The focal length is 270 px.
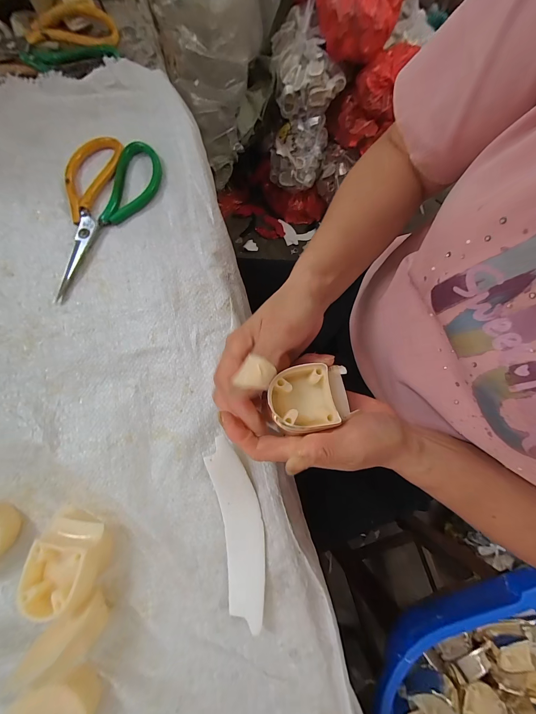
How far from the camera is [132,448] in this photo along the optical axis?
0.845ft

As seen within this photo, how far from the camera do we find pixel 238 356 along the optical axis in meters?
0.196

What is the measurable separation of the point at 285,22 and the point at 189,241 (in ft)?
3.226

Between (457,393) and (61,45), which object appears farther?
(61,45)

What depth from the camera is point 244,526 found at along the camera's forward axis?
246mm

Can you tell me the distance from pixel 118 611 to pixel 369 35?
1.248 m

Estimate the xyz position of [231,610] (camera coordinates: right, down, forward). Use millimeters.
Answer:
(-30, 209, 226)

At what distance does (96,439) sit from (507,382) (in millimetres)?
328

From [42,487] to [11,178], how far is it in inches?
13.63

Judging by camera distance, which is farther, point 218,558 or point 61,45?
point 61,45

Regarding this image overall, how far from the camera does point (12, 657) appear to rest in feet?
0.733

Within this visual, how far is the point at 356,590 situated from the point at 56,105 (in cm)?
101.7

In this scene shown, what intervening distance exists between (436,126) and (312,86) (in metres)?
0.833

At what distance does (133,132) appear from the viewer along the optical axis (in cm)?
31.3

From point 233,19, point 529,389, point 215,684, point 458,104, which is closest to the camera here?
point 529,389

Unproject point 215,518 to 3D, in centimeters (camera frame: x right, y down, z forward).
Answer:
(-4.8, 14.8, 24.9)

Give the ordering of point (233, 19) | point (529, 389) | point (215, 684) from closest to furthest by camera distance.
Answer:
1. point (529, 389)
2. point (215, 684)
3. point (233, 19)

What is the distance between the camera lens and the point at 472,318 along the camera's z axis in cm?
19.2

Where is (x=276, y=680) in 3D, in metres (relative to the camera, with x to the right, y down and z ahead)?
(0.006, 0.263, 0.222)

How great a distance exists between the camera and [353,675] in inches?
31.16

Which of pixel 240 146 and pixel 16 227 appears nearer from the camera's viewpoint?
pixel 16 227

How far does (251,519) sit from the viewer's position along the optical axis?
9.73 inches

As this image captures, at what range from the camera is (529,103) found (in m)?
0.167
